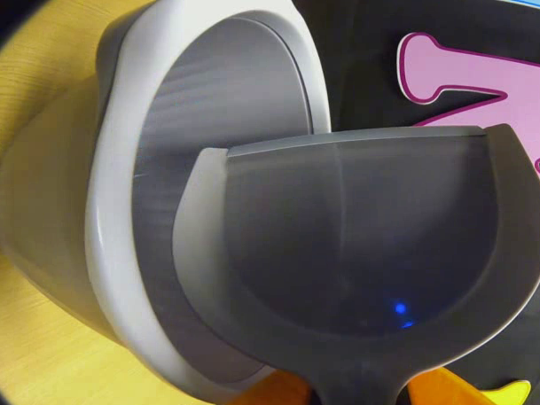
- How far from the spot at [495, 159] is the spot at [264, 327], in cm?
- approx. 17.4 cm
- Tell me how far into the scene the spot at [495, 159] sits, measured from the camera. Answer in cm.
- approx. 13.0 cm
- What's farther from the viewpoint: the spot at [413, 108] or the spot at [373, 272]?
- the spot at [413, 108]
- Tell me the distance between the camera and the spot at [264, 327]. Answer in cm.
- approx. 13.3 cm
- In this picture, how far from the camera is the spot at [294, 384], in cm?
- approx. 9.3 cm
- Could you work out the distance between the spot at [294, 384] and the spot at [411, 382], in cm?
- approx. 4.8 cm
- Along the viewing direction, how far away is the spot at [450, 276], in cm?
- approx. 12.0 cm
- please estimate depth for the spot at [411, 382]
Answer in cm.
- approx. 7.9 cm
